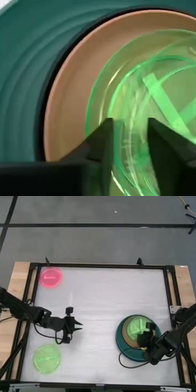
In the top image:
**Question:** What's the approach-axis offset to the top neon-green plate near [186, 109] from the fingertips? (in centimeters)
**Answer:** 5 cm.

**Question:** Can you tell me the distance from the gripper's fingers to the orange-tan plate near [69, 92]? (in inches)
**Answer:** Close to 2 in.

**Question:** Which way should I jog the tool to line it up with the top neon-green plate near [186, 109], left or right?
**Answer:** From what I can see, right.

